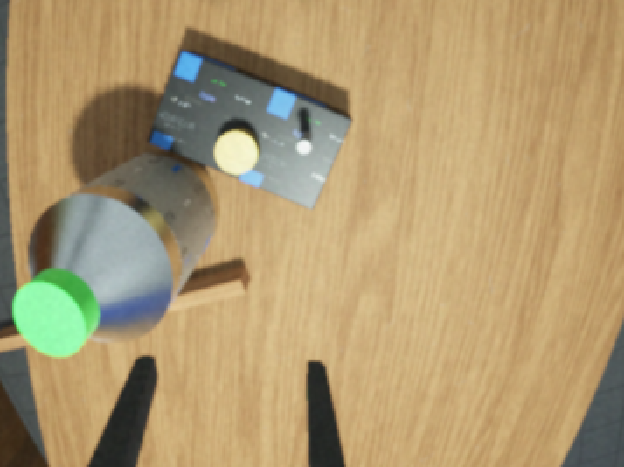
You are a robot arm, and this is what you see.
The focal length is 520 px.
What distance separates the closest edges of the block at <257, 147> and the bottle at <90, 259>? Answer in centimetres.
0.8
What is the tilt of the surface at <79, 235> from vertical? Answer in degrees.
37
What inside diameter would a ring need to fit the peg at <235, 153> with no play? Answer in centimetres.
2.0
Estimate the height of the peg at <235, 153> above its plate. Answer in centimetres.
1.3
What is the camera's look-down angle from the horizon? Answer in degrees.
71
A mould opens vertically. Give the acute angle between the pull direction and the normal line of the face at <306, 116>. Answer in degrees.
0
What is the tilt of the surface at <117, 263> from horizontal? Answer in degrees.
53
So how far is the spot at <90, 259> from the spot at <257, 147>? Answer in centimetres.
10.2
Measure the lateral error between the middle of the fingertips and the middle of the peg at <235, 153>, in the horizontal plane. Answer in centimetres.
2.9
